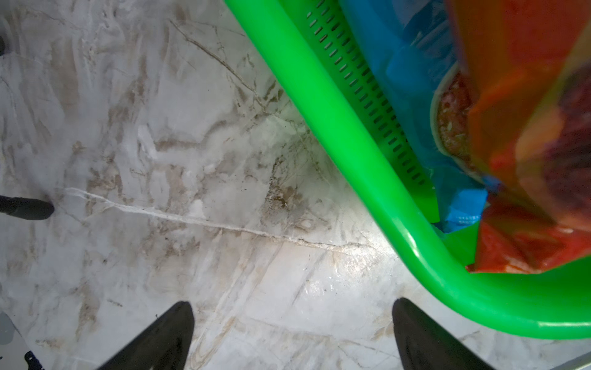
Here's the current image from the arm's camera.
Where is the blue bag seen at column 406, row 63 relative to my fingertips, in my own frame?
Right 5.8 cm, up 9.5 cm, forward 5.9 cm
